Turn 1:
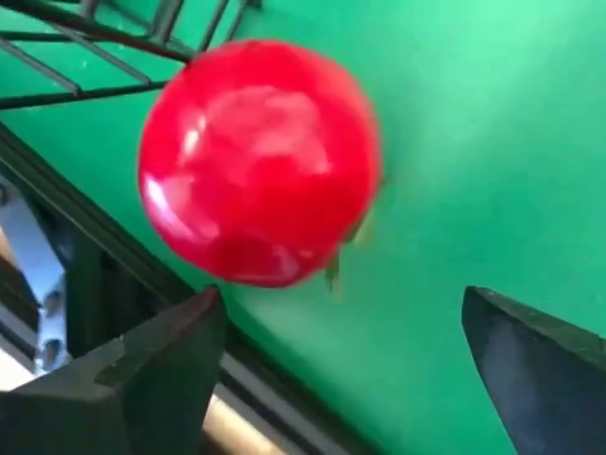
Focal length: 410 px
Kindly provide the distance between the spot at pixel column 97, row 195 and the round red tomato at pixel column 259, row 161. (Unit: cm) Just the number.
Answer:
11.6
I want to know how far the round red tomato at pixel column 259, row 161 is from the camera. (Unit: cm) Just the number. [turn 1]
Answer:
10.6
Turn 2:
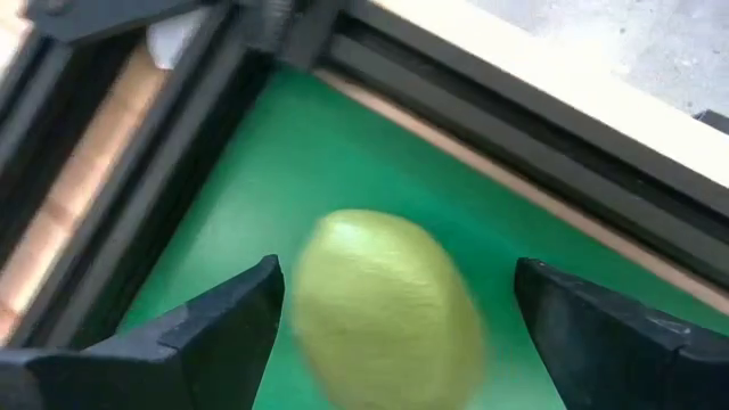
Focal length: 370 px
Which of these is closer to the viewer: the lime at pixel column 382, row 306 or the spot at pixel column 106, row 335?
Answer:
lime at pixel column 382, row 306
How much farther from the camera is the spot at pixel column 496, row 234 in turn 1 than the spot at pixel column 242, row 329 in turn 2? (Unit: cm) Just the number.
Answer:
8.1
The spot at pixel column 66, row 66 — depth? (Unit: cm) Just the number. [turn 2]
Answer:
13.0
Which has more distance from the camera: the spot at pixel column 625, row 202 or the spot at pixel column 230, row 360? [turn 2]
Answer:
spot at pixel column 625, row 202
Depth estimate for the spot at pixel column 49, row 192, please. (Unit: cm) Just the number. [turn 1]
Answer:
17.8
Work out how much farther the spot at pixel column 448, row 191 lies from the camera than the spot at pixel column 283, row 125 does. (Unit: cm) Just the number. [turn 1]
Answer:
5.4
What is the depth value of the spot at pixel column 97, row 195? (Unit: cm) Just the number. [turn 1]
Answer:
18.8
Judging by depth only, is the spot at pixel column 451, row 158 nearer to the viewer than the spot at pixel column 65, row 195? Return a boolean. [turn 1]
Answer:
True
